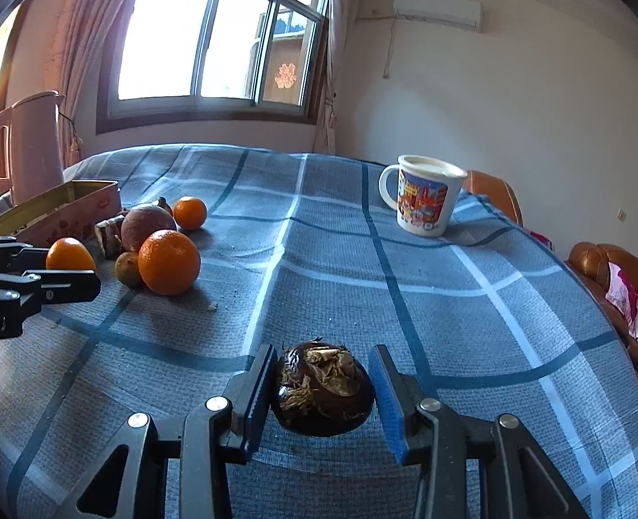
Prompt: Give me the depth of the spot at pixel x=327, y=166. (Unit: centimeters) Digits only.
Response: 43.1

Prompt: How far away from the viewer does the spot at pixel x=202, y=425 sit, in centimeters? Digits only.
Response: 5.9

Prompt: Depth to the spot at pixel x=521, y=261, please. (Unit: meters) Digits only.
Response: 0.236

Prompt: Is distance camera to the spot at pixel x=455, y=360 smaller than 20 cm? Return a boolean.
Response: true

